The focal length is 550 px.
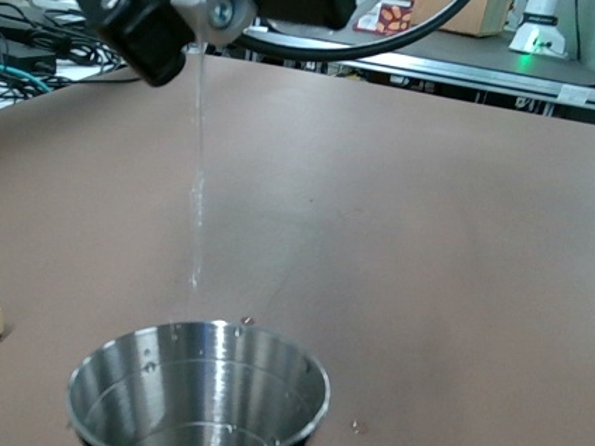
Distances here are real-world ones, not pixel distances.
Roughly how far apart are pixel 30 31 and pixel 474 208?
83.8 cm

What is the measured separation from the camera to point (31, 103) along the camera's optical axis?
0.75 meters

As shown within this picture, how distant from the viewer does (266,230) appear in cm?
51.2

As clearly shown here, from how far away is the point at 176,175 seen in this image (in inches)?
23.58

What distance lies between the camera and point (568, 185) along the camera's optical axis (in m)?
0.79

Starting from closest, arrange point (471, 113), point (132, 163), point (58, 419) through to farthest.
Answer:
point (58, 419)
point (132, 163)
point (471, 113)

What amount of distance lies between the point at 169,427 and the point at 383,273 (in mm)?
364

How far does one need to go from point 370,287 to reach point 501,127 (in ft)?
2.35

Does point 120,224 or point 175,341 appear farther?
point 120,224

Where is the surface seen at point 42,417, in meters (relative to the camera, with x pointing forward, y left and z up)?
(0.271, 0.134, -0.102)

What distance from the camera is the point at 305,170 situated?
674 millimetres

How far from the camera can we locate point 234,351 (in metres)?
0.13

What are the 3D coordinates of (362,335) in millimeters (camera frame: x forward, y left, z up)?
(390, -45, -80)

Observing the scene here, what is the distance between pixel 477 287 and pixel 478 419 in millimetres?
168

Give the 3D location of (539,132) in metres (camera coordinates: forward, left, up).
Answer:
(1.061, -0.447, 0.166)

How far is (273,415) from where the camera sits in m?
0.12

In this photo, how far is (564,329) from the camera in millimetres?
445

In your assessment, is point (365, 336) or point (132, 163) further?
point (132, 163)

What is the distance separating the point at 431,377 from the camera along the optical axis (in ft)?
1.19

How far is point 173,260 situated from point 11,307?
129 millimetres

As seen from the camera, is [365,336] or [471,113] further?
[471,113]

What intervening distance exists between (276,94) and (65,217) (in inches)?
24.85

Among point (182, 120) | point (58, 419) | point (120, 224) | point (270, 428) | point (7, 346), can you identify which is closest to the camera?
point (270, 428)
